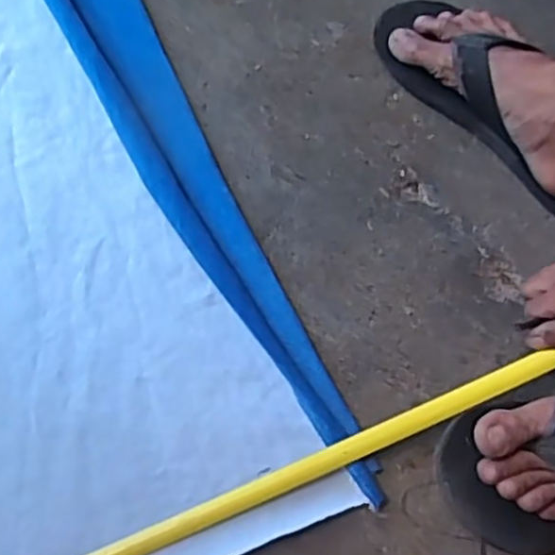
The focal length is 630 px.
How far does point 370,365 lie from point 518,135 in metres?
0.24

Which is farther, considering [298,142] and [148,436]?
[298,142]

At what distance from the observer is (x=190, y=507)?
0.52 meters

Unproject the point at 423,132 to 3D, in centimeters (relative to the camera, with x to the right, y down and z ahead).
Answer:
(13.9, -14.2, 62.7)

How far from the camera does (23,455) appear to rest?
508 mm

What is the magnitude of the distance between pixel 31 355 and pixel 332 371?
0.849ft

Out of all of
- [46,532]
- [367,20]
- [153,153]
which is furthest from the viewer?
[367,20]

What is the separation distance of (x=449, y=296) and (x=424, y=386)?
0.08 metres

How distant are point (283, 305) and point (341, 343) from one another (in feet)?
0.20

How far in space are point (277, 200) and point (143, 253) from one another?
0.13 metres

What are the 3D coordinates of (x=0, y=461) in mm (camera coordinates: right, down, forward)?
(-226, 149, 504)

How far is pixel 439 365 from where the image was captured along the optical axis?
1.871 ft

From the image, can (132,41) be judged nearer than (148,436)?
No

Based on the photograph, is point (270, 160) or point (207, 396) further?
point (270, 160)

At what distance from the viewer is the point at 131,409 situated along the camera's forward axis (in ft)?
1.74

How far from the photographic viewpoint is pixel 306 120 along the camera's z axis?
0.61 metres

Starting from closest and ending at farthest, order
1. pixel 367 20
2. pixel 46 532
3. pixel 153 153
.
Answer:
pixel 46 532, pixel 153 153, pixel 367 20

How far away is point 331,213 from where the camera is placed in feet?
1.95

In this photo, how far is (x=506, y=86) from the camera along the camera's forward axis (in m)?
0.57

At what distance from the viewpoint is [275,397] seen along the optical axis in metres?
0.54

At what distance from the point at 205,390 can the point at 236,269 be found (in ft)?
0.35

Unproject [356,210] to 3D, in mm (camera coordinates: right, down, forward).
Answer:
(71, -63, 597)

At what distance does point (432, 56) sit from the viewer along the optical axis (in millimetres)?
609
